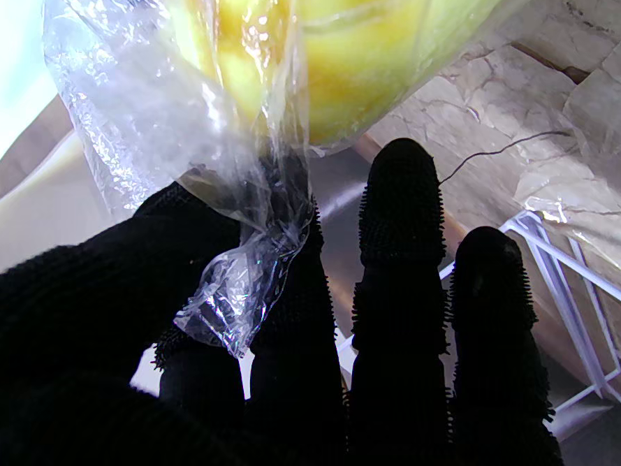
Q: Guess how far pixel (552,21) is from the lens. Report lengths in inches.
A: about 5.3 in
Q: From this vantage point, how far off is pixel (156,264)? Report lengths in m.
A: about 0.071 m
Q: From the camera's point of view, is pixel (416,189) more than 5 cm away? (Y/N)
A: Y
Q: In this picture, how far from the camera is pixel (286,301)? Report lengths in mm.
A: about 118 mm
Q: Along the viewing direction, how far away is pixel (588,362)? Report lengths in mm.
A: about 321 mm
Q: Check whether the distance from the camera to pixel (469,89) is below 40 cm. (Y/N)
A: Y
